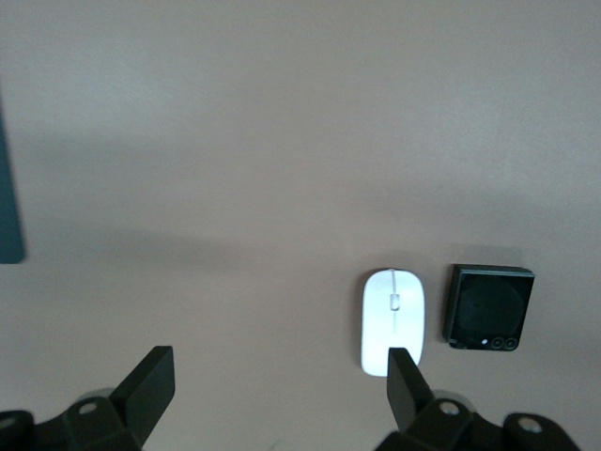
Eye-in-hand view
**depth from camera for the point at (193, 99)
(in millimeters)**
That's 315 millimeters.

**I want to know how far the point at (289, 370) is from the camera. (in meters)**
Approximately 0.375 meters.

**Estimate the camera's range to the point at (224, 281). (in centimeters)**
35.3 centimeters from the camera.

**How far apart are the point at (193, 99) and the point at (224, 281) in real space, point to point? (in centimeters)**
16.9 centimeters

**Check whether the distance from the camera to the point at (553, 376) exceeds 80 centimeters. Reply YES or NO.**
NO

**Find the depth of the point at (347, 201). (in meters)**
Approximately 0.336 meters.

